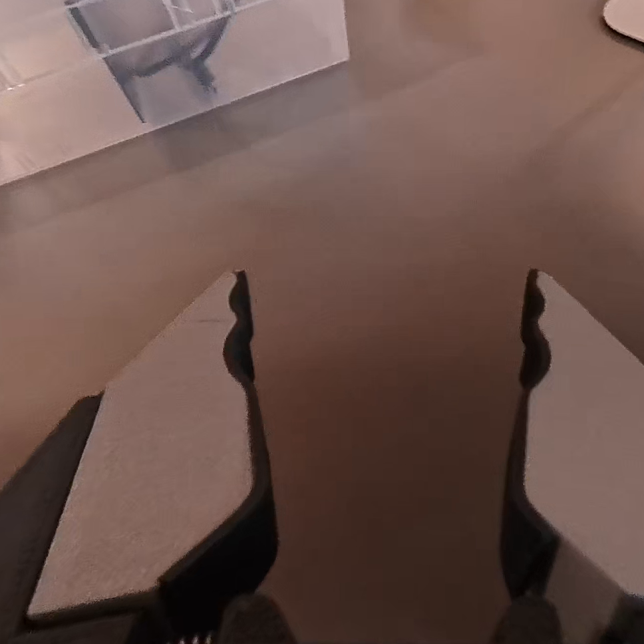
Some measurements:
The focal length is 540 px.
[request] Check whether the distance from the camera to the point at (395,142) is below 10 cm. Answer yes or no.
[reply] no
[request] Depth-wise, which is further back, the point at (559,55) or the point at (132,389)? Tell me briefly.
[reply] The more distant is the point at (559,55).
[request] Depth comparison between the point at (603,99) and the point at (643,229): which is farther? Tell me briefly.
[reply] The point at (603,99) is farther.
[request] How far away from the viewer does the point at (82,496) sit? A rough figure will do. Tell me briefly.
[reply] It's 8 cm away.
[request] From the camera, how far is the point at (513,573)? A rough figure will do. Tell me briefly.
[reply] It's 7 cm away.
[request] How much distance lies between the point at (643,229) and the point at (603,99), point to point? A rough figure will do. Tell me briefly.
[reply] 9 cm
